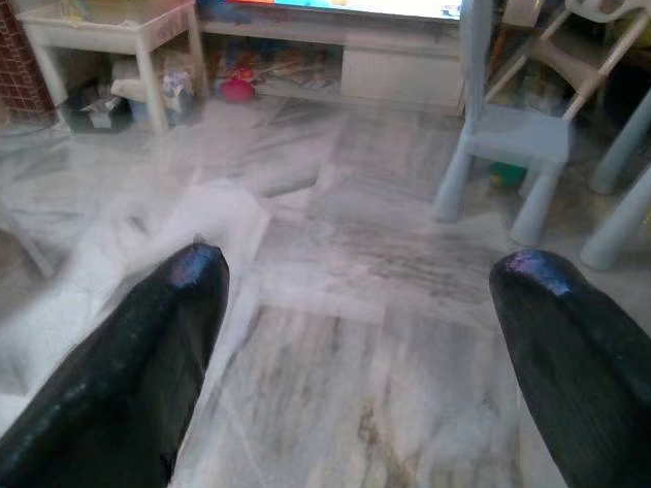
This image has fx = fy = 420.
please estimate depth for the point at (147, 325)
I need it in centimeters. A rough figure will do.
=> 7 cm
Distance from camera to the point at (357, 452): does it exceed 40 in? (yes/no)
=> No
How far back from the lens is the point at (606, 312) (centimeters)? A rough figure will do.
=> 7 cm
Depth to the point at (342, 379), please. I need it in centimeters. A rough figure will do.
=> 88 cm
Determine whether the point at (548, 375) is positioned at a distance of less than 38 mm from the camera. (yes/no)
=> No
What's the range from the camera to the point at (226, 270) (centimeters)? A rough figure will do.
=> 10 cm
